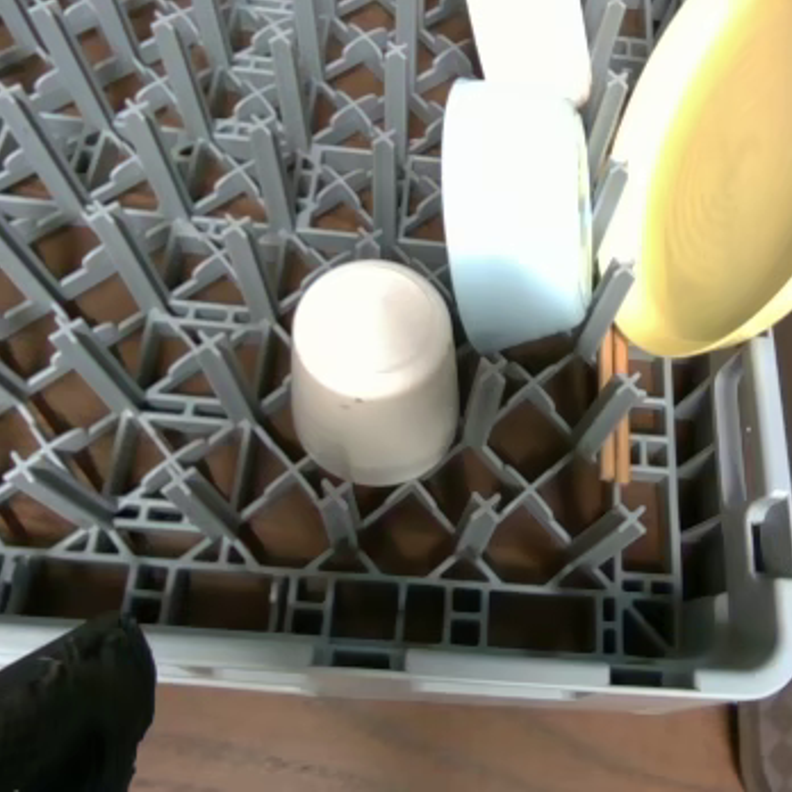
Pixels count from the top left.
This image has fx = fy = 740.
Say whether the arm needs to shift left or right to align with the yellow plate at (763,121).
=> right
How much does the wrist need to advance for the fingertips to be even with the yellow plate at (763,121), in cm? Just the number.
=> 26.2
